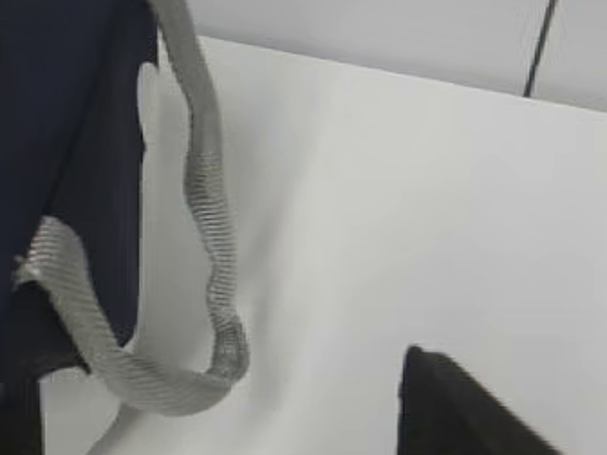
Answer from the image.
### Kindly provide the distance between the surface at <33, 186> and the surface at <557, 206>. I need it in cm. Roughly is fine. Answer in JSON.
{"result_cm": 32}

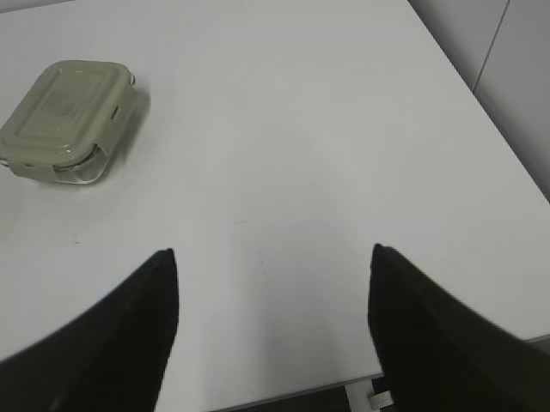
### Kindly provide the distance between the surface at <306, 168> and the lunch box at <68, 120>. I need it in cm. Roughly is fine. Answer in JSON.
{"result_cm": 23}

